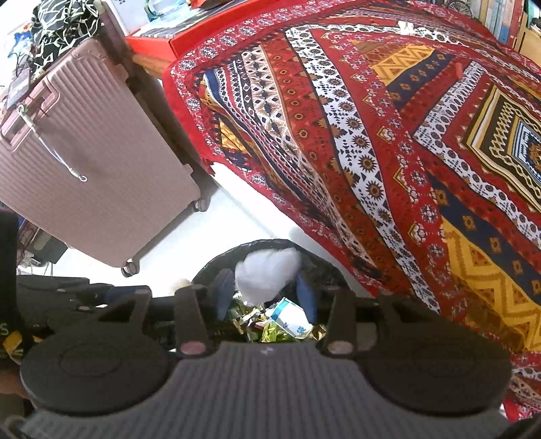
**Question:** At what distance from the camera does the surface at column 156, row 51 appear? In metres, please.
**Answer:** 0.38 m

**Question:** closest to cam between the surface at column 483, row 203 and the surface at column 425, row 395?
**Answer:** The surface at column 425, row 395

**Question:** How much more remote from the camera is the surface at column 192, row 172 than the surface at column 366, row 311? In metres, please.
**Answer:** 0.90 m

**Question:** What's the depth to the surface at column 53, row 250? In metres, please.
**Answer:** 1.06 m

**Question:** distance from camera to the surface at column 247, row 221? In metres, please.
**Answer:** 0.96 m

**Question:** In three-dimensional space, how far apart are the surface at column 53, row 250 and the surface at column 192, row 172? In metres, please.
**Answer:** 1.03 m

